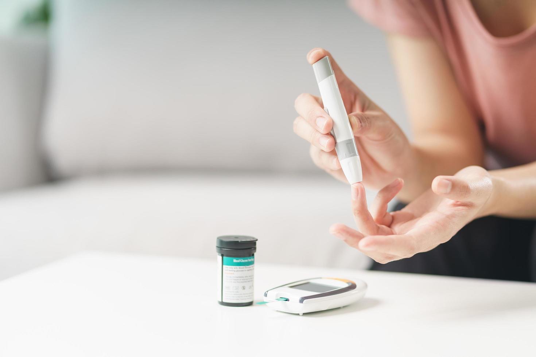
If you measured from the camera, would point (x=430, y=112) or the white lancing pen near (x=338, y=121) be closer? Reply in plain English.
Checking point (x=430, y=112) against the white lancing pen near (x=338, y=121), the one with less depth is the white lancing pen near (x=338, y=121).
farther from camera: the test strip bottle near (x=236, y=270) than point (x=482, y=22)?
no
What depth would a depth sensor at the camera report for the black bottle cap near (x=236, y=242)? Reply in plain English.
The depth of the black bottle cap near (x=236, y=242) is 59.5 cm.
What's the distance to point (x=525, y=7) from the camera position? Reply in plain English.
As far as I can tell, point (x=525, y=7) is 84.7 cm from the camera.
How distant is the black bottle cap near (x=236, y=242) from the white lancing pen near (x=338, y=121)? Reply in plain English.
The segment joining the white lancing pen near (x=338, y=121) and the black bottle cap near (x=236, y=242) has a length of 12.5 cm.
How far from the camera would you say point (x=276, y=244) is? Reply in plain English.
Relative to the camera, point (x=276, y=244) sits at a depth of 90.5 cm.
